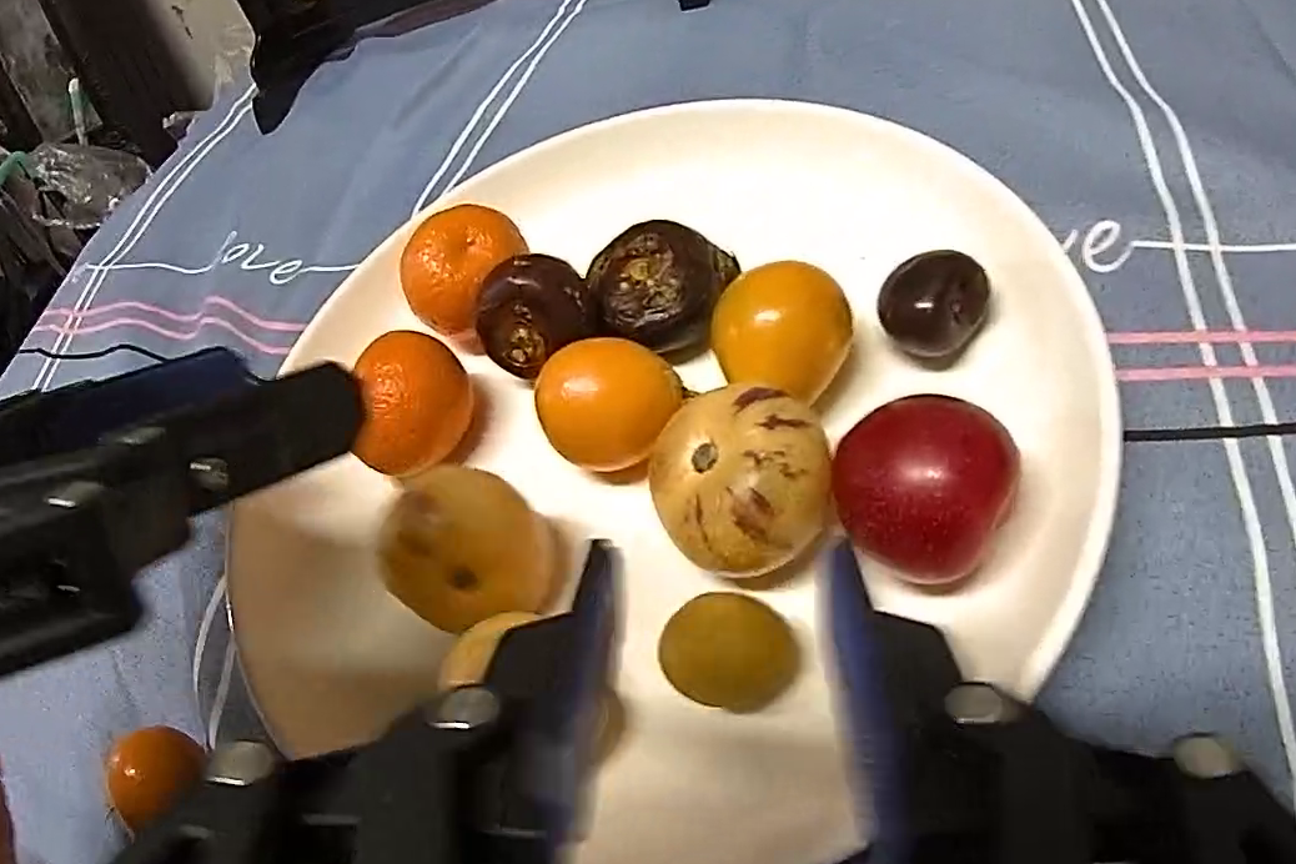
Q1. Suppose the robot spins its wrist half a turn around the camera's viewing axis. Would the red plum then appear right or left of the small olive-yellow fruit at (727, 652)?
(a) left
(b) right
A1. a

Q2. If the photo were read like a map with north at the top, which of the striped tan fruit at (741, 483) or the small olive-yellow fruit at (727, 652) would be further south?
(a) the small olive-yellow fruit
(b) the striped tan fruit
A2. a

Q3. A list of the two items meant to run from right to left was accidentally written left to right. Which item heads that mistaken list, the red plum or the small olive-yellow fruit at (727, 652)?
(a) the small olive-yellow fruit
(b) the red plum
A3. a

